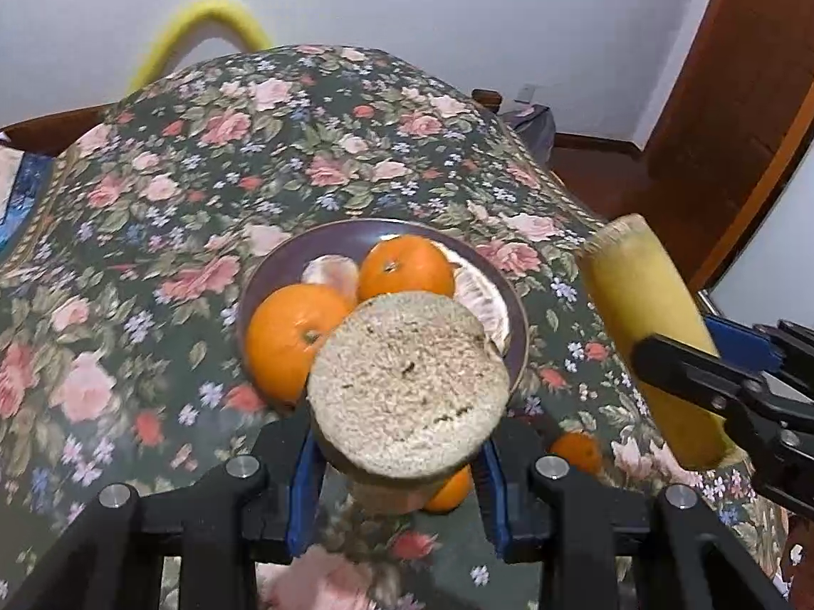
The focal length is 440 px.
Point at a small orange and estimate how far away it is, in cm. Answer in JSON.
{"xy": [290, 326], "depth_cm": 21.4}
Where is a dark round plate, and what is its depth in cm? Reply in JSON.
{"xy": [349, 236], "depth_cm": 34.4}
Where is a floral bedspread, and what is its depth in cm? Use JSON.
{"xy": [87, 365], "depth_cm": 21.6}
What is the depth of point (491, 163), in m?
0.54
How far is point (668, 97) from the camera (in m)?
1.84
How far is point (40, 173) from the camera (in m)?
0.62
